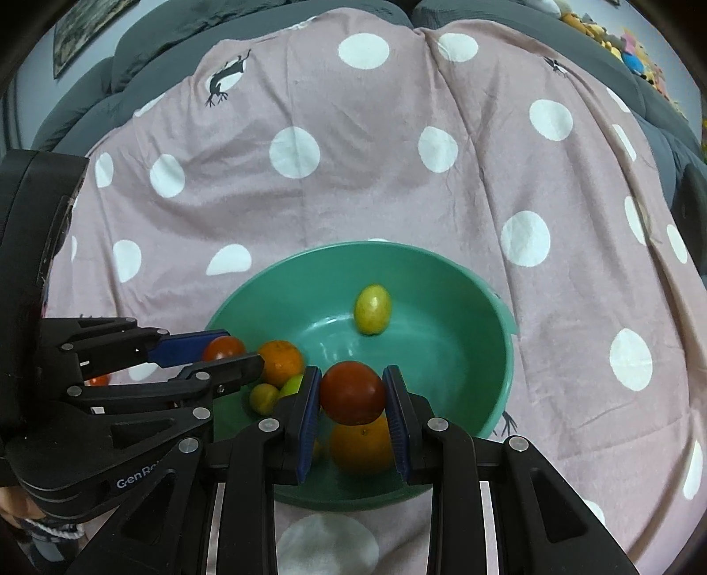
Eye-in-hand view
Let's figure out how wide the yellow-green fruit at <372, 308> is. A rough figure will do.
34 millimeters.

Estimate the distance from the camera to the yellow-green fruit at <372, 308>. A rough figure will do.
235 millimeters.

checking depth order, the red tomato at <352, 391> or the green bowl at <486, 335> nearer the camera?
The red tomato.

